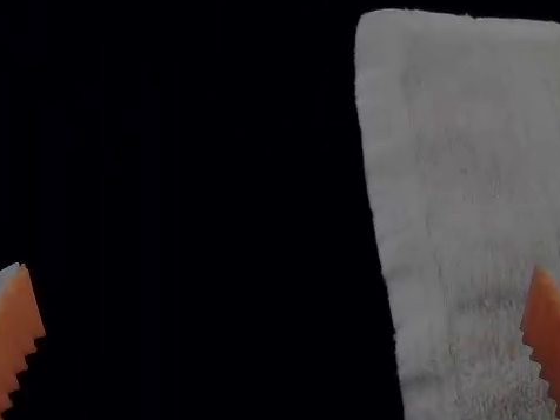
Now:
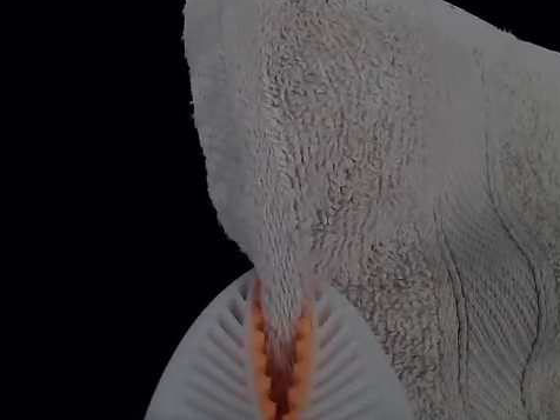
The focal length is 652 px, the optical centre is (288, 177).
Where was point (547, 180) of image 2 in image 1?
out of view
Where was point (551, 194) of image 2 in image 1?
out of view
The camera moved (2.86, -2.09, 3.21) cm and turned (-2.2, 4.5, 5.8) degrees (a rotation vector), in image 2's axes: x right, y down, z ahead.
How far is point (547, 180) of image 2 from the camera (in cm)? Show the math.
In image 1: out of view, so can't triangulate
Depth by eye: about 15.9 cm
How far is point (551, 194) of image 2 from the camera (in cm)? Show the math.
In image 1: out of view, so can't triangulate
Depth by eye: about 15.8 cm
